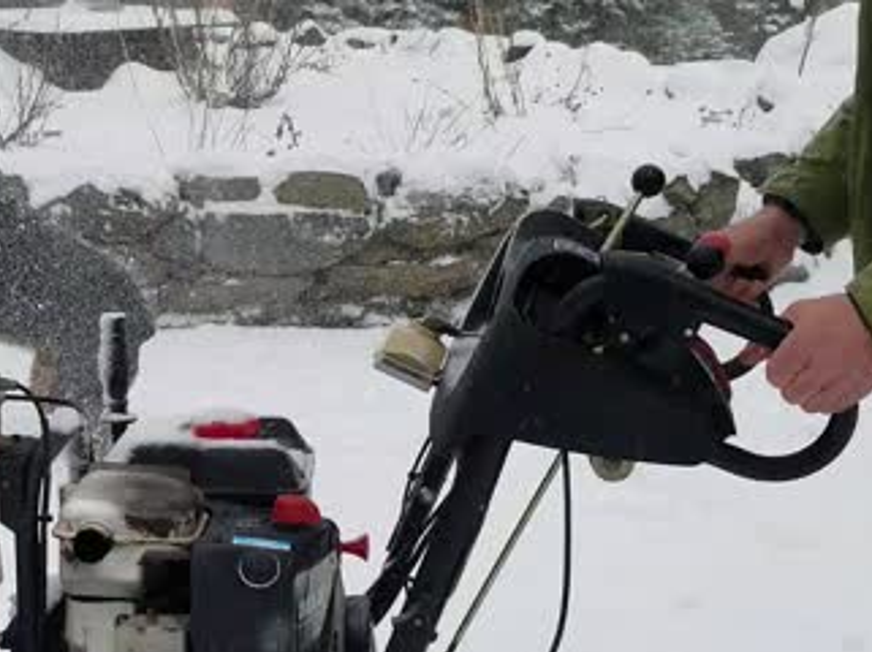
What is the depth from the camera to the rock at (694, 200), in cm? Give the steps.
Edge pixels: (662, 195), (738, 195)
Physical size across the line of sight ≈ 29.3 cm
Size in the image = 738 - 662 = 76 px
Focal length ≈ 1560 px
Depth = focal length × physical size / size in the image = 1560 × 29.3 / 76 = 601.4 cm
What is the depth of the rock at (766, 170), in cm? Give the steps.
Edge pixels: (732, 167), (794, 156)
Physical size across the line of sight ≈ 24.9 cm
Size in the image = √((794 - 732)² + (167 - 156)²) = 63 px
Depth = focal length × physical size / size in the image = 1560 × 24.9 / 63 = 616.6 cm
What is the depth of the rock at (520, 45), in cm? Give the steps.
Edge pixels: (503, 62), (535, 32)
Physical size across the line of sight ≈ 23.4 cm
Size in the image = √((535 - 503)² + (62 - 32)²) = 44 px
Depth = focal length × physical size / size in the image = 1560 × 23.4 / 44 = 829.6 cm
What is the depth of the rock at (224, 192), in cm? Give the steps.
Edge pixels: (178, 190), (261, 190)
Physical size across the line of sight ≈ 31.1 cm
Size in the image = 261 - 178 = 83 px
Depth = focal length × physical size / size in the image = 1560 × 31.1 / 83 = 584.5 cm
